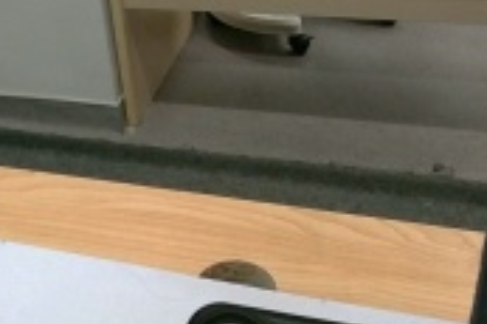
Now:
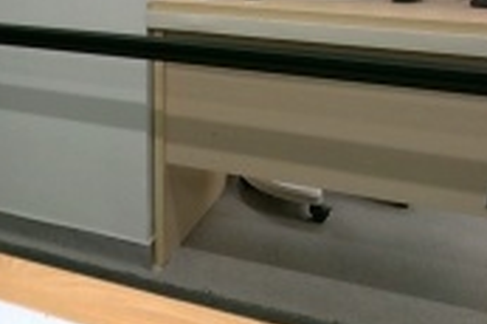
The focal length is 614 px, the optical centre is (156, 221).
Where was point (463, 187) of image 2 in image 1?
out of view
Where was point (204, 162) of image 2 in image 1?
[167, 1]
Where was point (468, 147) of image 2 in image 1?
out of view
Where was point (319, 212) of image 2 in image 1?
[299, 43]
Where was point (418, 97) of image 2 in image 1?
out of view
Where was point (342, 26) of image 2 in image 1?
out of view
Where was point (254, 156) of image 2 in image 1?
out of view
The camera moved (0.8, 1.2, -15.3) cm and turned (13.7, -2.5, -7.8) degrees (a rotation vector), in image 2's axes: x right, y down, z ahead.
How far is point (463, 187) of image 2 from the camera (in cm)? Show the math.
In image 1: out of view, so can't triangulate
Depth by eye: about 135.7 cm
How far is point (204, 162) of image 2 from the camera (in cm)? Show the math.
In image 1: (167, 1)
Lens distortion: small
With the camera's turn undone = (167, 1) rotated by (-13.7, 2.5, 7.8) degrees = (211, 161)
Shift in x = 211 - 204 = 7 px, too small to triangulate
Depth by eye: about 161.4 cm
